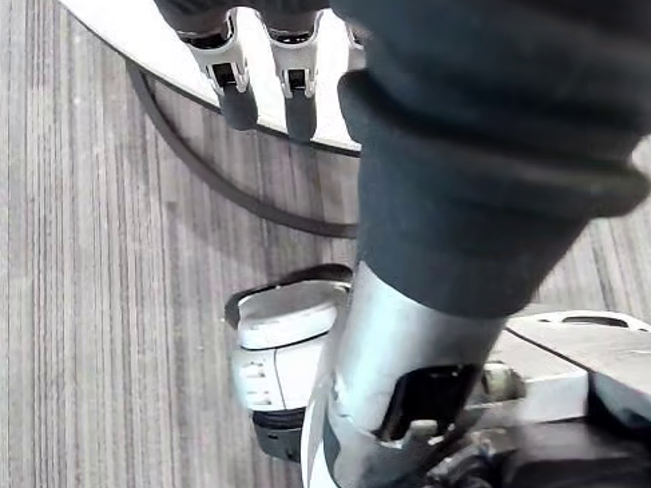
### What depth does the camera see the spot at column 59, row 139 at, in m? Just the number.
0.618

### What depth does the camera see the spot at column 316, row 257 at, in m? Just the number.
0.604

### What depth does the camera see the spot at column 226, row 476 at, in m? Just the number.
0.551

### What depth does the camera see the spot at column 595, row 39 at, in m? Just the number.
0.054

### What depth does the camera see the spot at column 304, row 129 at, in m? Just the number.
0.168

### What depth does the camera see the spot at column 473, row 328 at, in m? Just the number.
0.088

